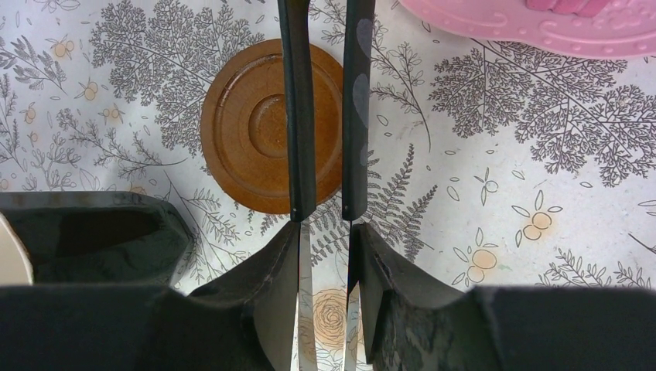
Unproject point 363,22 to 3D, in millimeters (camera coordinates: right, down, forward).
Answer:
(11, -54, 108)

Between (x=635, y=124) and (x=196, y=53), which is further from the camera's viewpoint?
(x=196, y=53)

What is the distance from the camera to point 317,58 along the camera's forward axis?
20.0 centimetres

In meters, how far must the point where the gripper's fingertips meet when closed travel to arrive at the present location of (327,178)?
0.060

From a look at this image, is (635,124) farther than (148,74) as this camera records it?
No

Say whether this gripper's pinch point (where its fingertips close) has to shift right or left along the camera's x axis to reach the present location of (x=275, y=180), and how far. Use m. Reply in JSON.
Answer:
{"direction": "left", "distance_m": 0.034}

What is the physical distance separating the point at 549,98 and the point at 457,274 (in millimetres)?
109

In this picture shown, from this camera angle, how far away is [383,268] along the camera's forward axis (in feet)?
0.299

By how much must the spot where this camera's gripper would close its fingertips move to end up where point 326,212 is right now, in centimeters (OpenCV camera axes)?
(-0.2, -0.4, 6.4)

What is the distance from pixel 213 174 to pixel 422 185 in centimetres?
13.4

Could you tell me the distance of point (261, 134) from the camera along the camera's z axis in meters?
0.218

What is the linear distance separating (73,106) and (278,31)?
18.4cm

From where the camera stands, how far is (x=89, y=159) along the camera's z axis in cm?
26.5

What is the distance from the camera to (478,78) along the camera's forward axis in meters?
0.187

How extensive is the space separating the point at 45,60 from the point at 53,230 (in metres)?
0.213

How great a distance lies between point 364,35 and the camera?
11.0cm

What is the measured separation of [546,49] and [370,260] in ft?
0.465

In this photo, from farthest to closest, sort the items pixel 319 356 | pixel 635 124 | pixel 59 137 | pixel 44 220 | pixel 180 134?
pixel 59 137, pixel 180 134, pixel 319 356, pixel 635 124, pixel 44 220

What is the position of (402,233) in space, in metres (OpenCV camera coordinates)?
(0.043, 0.026, 0.201)

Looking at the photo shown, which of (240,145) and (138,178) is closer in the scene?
(240,145)

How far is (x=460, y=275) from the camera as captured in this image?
19.3cm

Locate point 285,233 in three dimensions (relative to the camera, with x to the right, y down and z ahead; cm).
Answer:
(-1.7, 1.6, 12.4)

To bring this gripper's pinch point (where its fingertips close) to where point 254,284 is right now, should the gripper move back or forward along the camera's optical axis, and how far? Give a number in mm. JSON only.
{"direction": "back", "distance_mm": 70}

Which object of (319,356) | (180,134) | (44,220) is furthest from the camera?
(180,134)

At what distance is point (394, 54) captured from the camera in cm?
19.9

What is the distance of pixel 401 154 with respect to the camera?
7.86 inches

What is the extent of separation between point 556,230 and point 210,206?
21.6 centimetres
